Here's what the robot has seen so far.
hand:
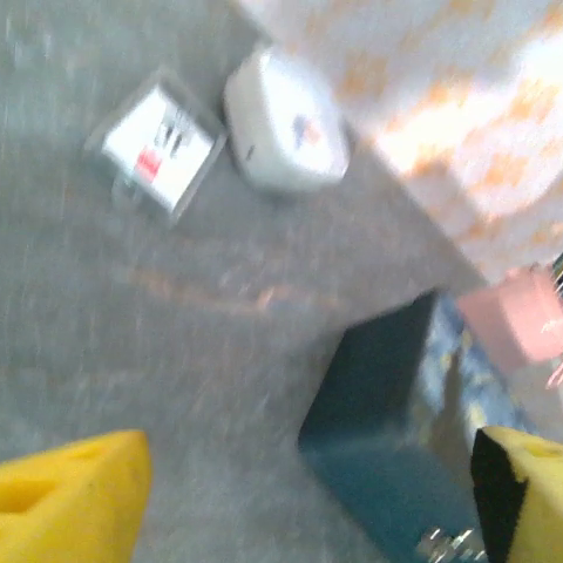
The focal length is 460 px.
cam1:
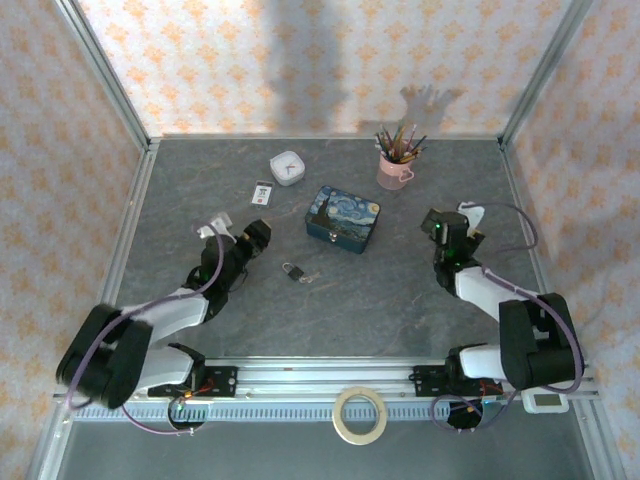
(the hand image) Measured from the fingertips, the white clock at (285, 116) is 26.7 cm away.
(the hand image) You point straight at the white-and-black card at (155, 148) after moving 8.3 cm to the left and 3.0 cm up.
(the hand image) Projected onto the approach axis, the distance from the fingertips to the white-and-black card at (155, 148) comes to 18.2 cm.
